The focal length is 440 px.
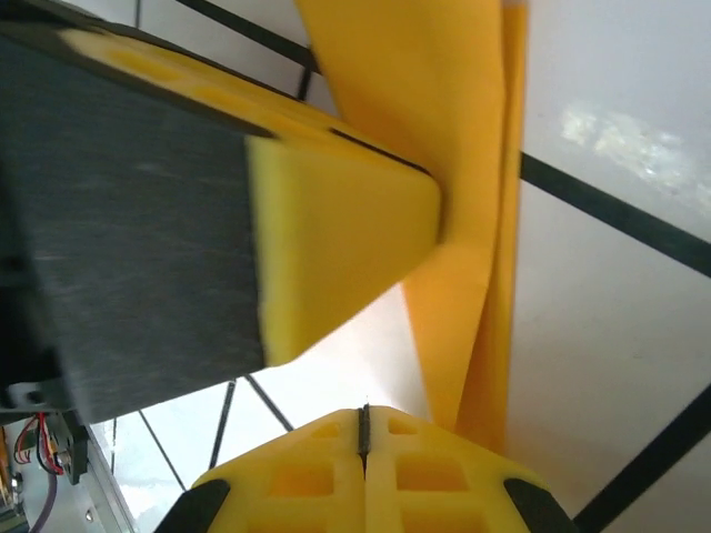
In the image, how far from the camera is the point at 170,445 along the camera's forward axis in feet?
0.701

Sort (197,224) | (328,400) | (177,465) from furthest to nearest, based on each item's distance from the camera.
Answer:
(177,465) > (328,400) > (197,224)

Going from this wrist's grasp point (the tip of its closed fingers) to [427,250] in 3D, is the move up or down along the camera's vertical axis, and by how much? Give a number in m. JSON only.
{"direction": "up", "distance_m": 0.038}

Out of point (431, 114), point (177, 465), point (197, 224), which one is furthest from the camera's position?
point (177, 465)

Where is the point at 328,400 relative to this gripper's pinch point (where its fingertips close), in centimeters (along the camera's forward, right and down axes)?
(2.8, -0.9, 0.1)

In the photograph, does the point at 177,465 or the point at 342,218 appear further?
the point at 177,465

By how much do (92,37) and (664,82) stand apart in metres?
0.083

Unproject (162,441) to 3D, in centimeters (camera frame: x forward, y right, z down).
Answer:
(22.1, -9.8, 8.6)

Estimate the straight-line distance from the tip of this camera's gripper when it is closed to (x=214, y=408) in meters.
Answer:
0.100

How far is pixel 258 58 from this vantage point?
117mm

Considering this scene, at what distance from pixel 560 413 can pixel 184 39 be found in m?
0.150

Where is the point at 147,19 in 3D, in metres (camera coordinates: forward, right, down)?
(0.157, -0.075, -0.091)

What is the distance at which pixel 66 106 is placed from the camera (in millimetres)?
49

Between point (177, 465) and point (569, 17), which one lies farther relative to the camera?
point (177, 465)

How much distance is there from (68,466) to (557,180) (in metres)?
0.431

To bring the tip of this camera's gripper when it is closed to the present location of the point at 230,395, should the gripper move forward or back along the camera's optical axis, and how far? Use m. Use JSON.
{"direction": "forward", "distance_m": 0.068}

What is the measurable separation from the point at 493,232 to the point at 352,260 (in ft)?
0.090

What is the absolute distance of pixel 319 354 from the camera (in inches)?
4.77

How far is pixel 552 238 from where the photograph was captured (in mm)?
73

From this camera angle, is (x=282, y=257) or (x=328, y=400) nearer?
(x=282, y=257)

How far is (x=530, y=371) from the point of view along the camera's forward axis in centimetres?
7.9

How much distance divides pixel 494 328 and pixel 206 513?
5.6 centimetres

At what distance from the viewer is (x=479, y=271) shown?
8.2 cm

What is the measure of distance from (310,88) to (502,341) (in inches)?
2.87

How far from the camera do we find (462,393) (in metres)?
0.089

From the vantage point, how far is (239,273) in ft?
0.197

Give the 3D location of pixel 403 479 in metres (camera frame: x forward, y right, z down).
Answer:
(0.071, 0.008, 0.034)
